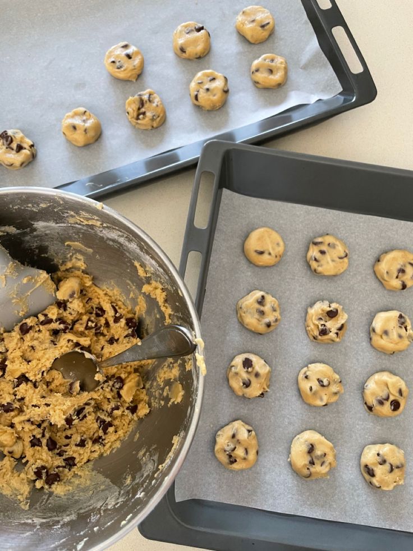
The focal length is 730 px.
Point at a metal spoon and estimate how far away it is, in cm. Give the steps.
Pixel: (136, 353)
Edge pixels: (53, 368), (192, 337)
Apparent span = √((192 - 53)² + (368 - 337)²) = 142 px
Physical span ≈ 13.2 cm
Distance = focal length × physical span / apparent span = 730 × 13.2 / 142 = 67.9 cm
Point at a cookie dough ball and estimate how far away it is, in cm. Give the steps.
Pixel: (312, 455)
Edge pixels: (299, 434), (325, 477)
Apparent span = √((325 - 299)² + (477 - 434)²) = 50 px
Physical span ≈ 5.4 cm
Distance = focal length × physical span / apparent span = 730 × 5.4 / 50 = 78.8 cm
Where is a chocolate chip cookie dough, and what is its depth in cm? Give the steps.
Pixel: (382, 465)
Edge pixels: (368, 446), (397, 485)
Apparent span = √((397 - 368)² + (485 - 446)²) = 49 px
Physical span ≈ 5.3 cm
Distance = focal length × physical span / apparent span = 730 × 5.3 / 49 = 79.0 cm
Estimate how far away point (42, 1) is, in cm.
90.7
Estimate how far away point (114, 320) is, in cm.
75.1
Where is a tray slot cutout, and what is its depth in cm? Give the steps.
Pixel: (204, 199)
Edge pixels: (200, 228), (208, 171)
Apparent span = √((208 - 200)² + (228 - 171)²) = 58 px
Physical span ≈ 6.8 cm
Distance = focal length × physical span / apparent span = 730 × 6.8 / 58 = 85.6 cm
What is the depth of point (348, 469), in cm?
80.4
